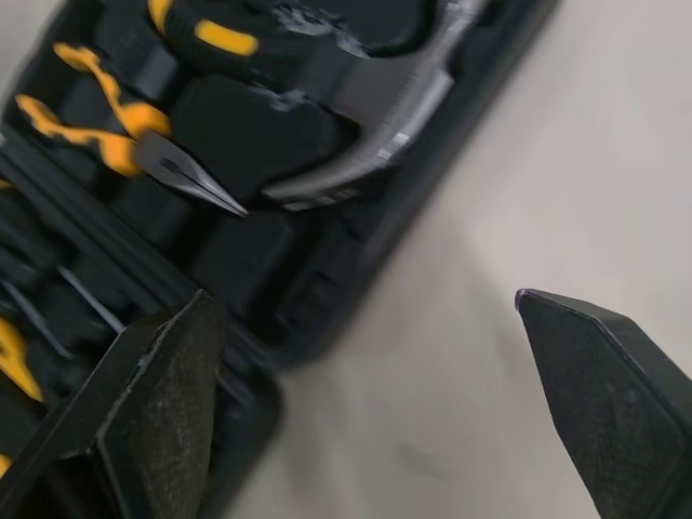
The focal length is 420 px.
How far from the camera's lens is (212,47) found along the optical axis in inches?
7.34

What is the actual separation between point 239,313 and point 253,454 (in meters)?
0.049

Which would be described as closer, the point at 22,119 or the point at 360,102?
the point at 360,102

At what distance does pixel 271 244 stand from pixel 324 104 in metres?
0.057

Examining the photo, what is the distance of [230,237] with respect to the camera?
16.3 centimetres

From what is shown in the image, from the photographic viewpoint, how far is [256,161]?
167 millimetres

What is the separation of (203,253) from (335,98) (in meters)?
0.078

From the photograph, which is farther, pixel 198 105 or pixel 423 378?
pixel 198 105

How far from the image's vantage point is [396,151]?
0.147 meters

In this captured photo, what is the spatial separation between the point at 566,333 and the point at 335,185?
9.5 centimetres

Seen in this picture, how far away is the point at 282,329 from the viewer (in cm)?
15.1

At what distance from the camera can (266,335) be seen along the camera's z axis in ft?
0.499

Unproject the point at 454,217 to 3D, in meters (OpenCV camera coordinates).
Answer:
(0.040, -0.015, 0.152)

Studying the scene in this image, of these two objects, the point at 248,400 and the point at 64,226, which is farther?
the point at 64,226

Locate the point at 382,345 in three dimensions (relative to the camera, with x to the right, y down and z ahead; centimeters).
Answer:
(1.4, 3.0, 15.1)

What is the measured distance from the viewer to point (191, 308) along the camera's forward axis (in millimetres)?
80

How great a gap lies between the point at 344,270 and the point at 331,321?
0.059 ft

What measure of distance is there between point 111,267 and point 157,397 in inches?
5.47

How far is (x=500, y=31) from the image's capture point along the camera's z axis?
14.4 cm

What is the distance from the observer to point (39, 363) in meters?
0.191

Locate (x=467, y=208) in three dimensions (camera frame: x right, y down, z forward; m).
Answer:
(0.045, -0.019, 0.151)
